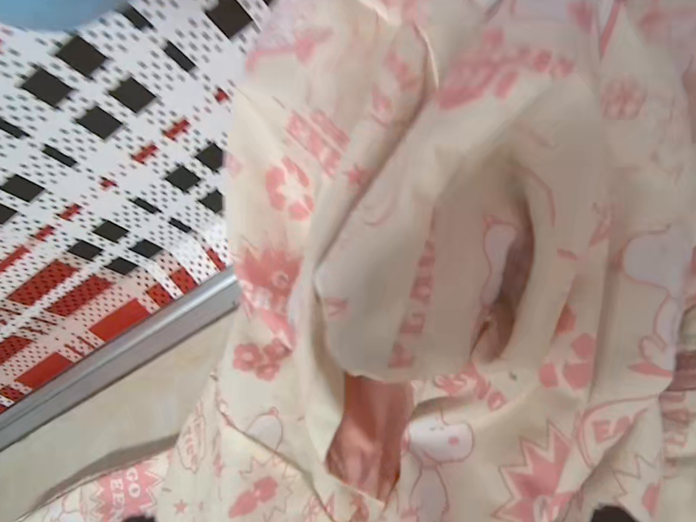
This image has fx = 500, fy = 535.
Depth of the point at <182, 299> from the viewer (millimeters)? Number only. 462
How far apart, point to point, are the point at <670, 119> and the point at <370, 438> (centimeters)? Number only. 16.4
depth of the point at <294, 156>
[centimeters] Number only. 22.7
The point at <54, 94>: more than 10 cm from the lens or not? yes
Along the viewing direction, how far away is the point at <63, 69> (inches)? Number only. 11.9
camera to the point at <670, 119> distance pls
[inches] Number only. 7.2
